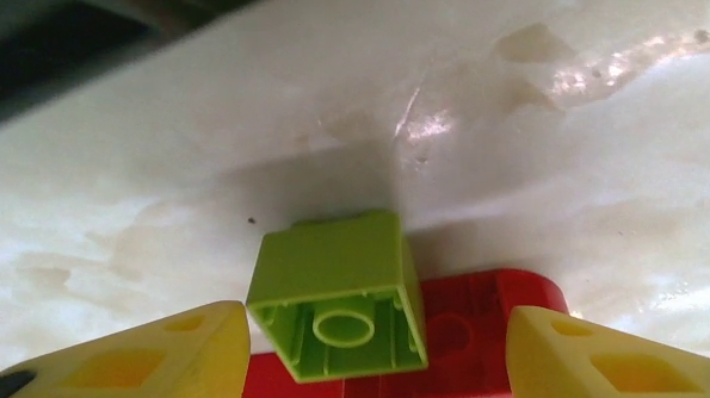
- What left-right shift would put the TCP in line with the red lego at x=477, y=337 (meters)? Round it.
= right by 0.02
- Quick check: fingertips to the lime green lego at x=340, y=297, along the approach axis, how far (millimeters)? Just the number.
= 5
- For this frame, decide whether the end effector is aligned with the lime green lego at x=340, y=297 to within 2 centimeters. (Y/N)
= Y
